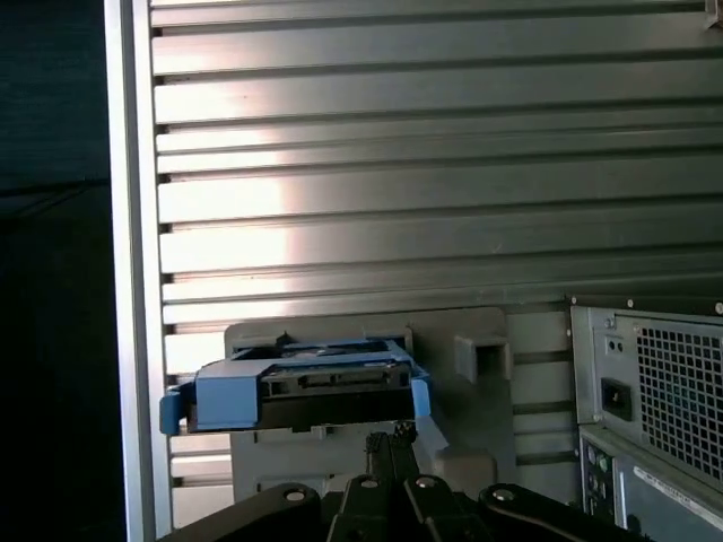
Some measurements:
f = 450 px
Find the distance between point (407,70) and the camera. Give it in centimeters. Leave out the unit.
35.4
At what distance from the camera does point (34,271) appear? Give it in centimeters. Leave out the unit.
114.1
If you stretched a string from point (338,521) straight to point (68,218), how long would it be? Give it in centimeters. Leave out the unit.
131.4
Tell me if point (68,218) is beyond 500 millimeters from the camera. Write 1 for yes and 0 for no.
1
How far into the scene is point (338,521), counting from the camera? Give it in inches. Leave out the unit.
3.5
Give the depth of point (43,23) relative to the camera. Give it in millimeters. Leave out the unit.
1170
